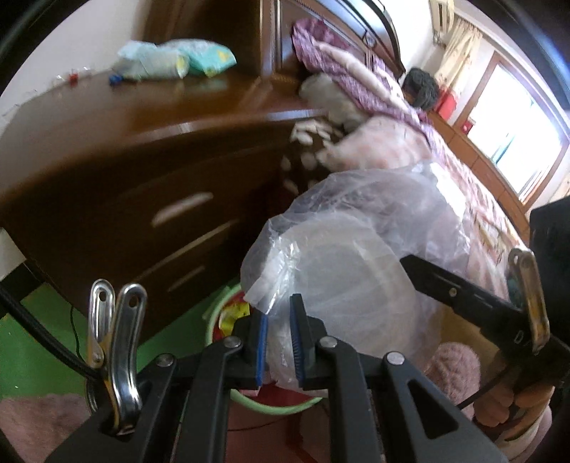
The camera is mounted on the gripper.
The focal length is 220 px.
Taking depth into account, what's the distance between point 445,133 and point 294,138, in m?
Approximately 2.483 metres.

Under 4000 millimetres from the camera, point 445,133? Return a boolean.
True

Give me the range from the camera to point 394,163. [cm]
It's 27.8 centimetres away.

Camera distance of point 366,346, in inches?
Approximately 4.4 inches.

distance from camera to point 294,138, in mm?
About 359 millimetres.

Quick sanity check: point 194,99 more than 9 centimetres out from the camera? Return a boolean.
True

